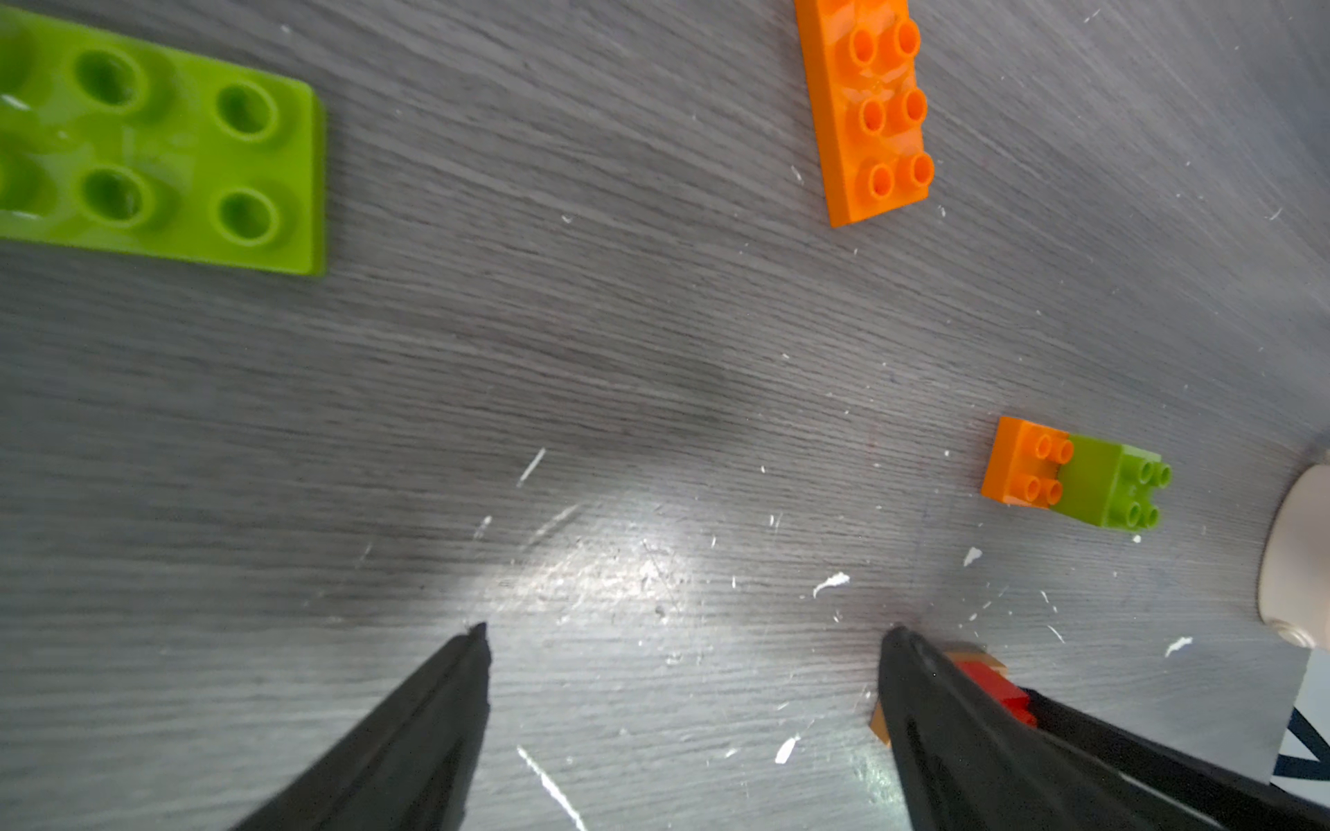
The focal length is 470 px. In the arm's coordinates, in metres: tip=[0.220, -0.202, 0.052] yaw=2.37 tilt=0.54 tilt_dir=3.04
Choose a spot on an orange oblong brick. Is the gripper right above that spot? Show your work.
Orange oblong brick: at (1032, 448)
Where the gripper would land: (617, 574)
Gap right in the picture ≈ 0.162 m
Gap up in the picture ≈ 0.020 m
Picture right, in the arm's axes = (cos(yaw), sin(yaw)) = (cos(2.37), sin(2.37)) = (-0.717, 0.697)
Picture up, in the arm's axes = (-sin(yaw), cos(yaw)) = (-0.697, -0.717)
Move = gap right × picture right + gap up × picture up = 0.162 × (-0.717, 0.697) + 0.020 × (-0.697, -0.717) = (-0.130, 0.099) m
Goal = tip + move = (0.220, -0.202) + (-0.130, 0.099) = (0.090, -0.103) m
Length of the move = √((-0.130)² + 0.099²) = 0.163 m
Lined up (within 0.02 m)? 0.163 ≥ 0.02, so no
